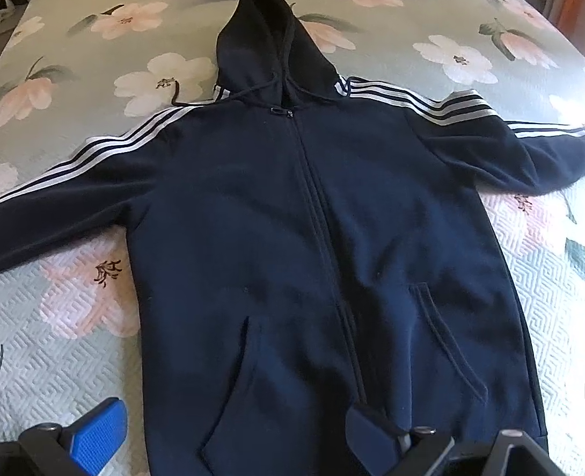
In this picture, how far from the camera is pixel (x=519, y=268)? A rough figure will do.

It's roughly 51 cm from the lens.

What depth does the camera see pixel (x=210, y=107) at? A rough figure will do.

That's 60 cm.

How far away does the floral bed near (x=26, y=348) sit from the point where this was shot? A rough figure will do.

The depth is 40 cm.

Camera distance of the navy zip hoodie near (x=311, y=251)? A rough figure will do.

Estimated at 49 cm.

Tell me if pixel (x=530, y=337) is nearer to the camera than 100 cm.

Yes

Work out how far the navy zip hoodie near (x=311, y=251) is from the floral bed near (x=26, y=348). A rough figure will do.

Close to 38 cm.

